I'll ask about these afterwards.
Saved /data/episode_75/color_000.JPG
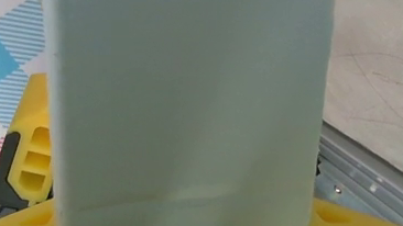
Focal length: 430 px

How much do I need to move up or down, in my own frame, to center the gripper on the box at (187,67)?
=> 4.2 cm up
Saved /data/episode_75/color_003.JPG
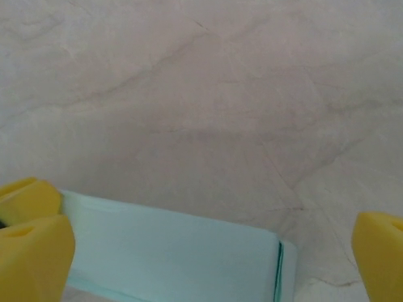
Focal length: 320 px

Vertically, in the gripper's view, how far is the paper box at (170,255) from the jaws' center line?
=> 5.2 cm down
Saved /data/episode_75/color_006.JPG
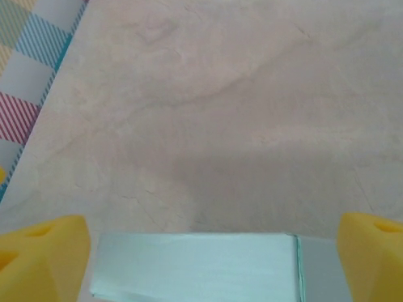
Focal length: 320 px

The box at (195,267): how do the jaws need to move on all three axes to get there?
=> 0.8 cm left / 7.9 cm down / 4.8 cm forward
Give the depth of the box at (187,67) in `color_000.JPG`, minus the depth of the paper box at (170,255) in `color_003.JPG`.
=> -8.2 cm
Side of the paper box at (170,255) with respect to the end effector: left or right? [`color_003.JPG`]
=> left
